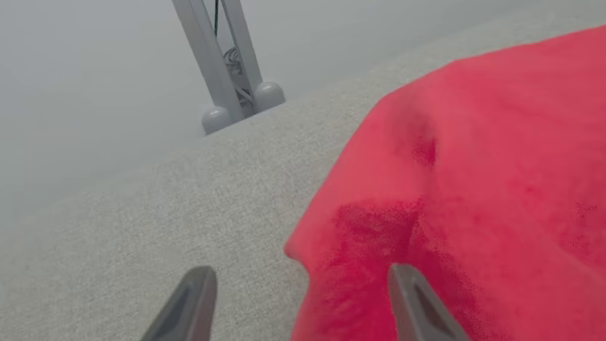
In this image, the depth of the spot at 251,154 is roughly 28.3 cm.
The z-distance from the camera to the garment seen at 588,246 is 10.3 cm.
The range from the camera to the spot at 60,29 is 49.0 cm.
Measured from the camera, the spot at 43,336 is 19.6 cm away.
